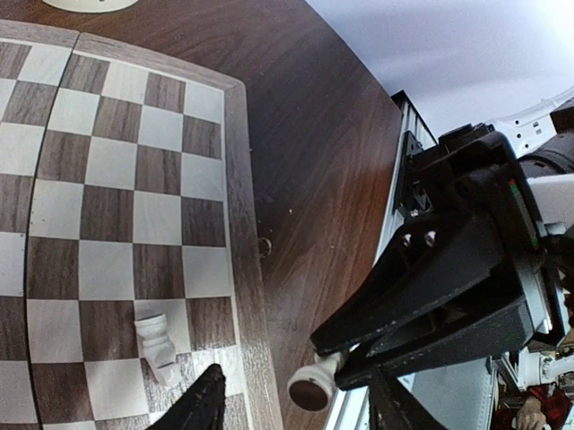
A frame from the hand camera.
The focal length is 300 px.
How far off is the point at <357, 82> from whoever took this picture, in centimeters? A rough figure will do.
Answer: 44
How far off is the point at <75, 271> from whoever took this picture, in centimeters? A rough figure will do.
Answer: 12
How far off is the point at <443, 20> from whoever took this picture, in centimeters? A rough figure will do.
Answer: 41
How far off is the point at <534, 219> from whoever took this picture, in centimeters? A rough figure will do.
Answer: 9
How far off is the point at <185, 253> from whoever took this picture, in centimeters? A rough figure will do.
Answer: 17
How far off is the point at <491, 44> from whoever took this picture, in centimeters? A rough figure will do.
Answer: 42
